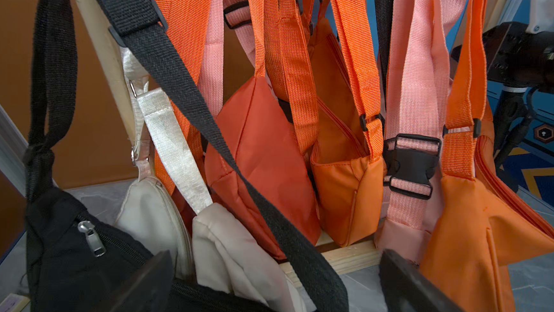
Q: lateral offset of the pink strap near (417, 89) from the gripper fingers (centimeters)?
A: right by 14.0
Q: How far left or right of the fingertips is the orange strap near (468, 92) (centimeters)?
A: right by 17.7
Q: If the hand keeps moving straight where it points, how far until the fingertips are level with the orange strap near (468, 92) (centimeters)? Number only.
A: 13.4
Q: find the forward offset of the pink strap near (417, 89) from the fingertips along the gripper's pointing direction
(in centimeters) Number only.
A: 15.1
